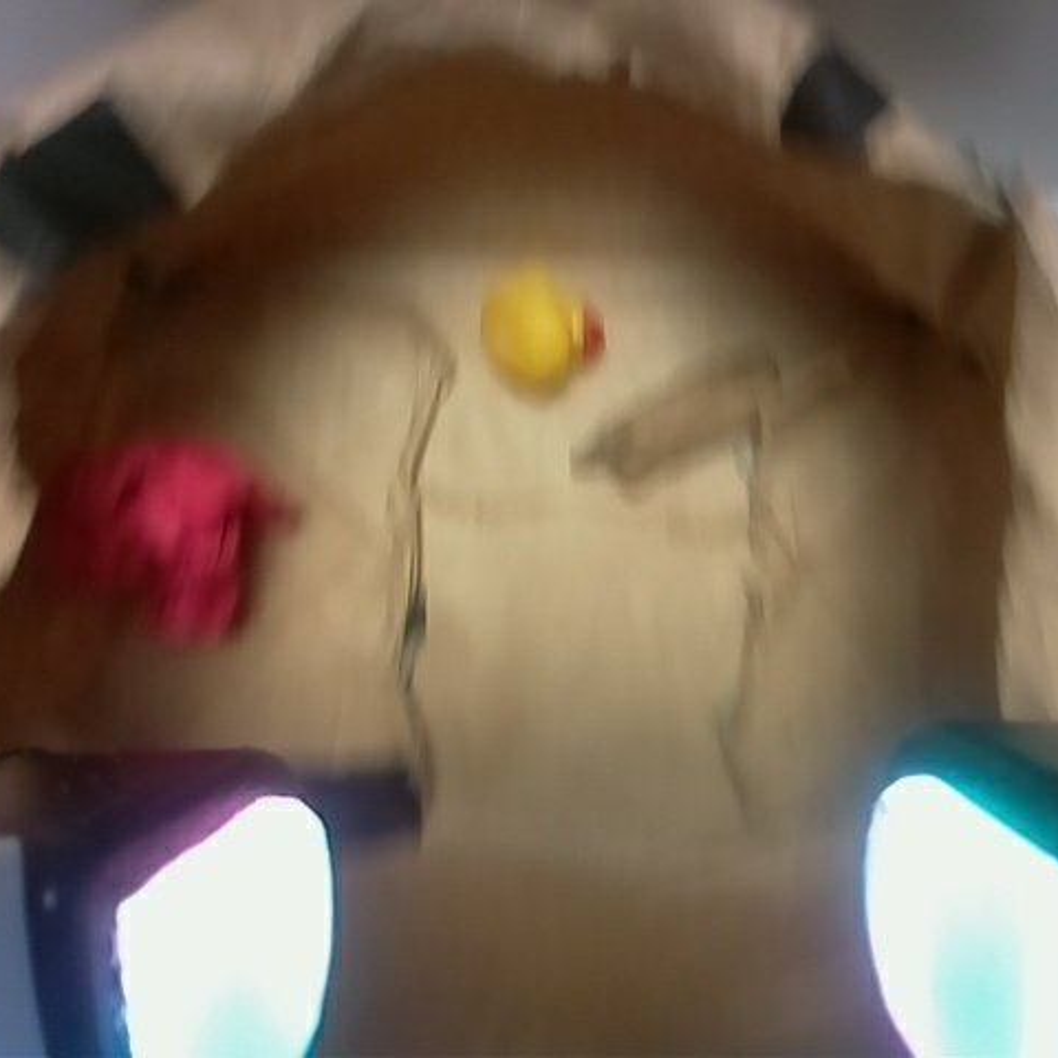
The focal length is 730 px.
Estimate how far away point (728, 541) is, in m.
0.22
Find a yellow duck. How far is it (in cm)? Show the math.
Position in the image: (545, 331)
Endpoints: (494, 288), (575, 369)
Size in the image = √((575 − 494)² + (369 − 288)²) = 115 px
Real size ≈ 3.3 cm
Distance = focal length × real size / size in the image = 730 × 3.3 / 115 = 20.9 cm
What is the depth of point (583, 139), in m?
0.19
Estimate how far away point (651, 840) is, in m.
0.22
